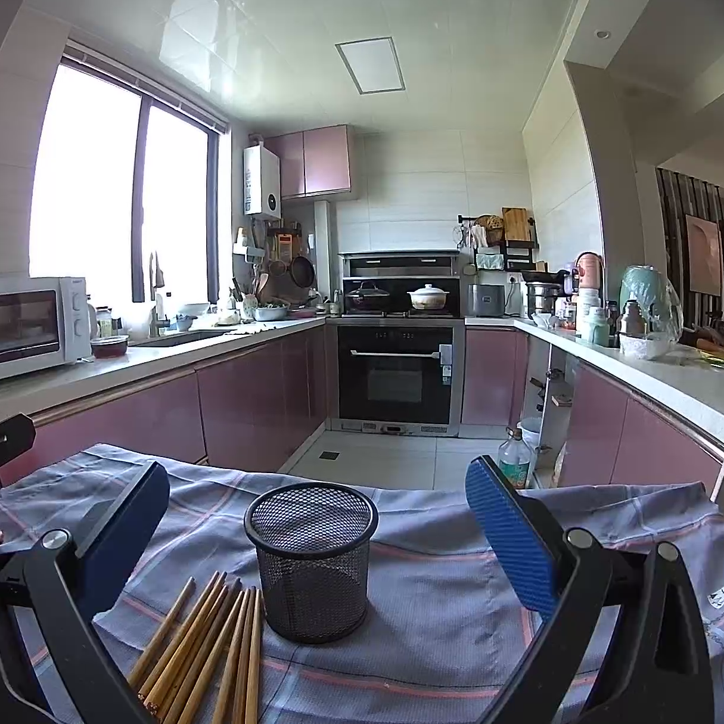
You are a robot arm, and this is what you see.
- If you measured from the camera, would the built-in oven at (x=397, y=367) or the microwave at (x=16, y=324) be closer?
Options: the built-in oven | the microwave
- the microwave
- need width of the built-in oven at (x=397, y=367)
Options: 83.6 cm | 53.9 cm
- 83.6 cm
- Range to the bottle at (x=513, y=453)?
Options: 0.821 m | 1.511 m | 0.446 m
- 1.511 m
